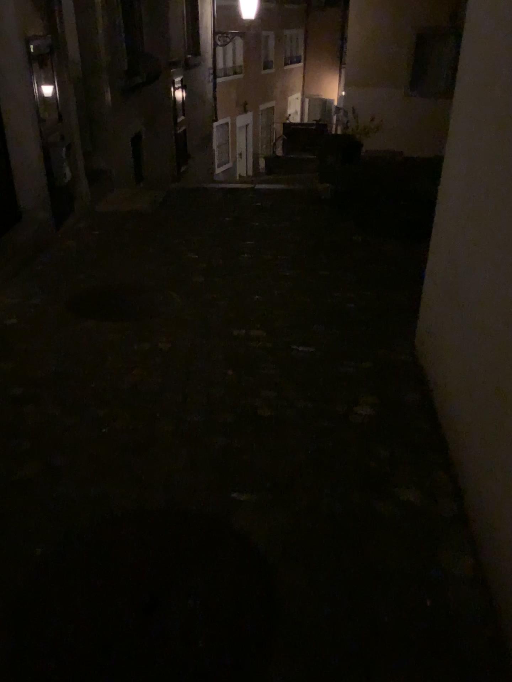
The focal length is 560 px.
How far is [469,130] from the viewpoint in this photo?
6.66 feet

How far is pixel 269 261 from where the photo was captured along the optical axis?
4.55 m

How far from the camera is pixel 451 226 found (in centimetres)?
224

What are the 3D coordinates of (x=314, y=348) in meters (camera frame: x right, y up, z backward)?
(0.32, -0.08, -3.02)

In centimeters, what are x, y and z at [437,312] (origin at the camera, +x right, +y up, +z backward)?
(78, 9, -241)

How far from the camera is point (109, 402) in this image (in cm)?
245

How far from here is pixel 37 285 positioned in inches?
149

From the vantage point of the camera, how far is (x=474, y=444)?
5.84ft

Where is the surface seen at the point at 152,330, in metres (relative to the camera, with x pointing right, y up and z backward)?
(-0.58, 0.02, -3.17)

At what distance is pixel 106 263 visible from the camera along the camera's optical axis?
14.2 ft

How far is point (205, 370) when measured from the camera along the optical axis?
2.76 m

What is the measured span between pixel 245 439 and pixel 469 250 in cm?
110

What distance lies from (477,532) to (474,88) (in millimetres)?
1496

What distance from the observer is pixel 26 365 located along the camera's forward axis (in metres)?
2.72
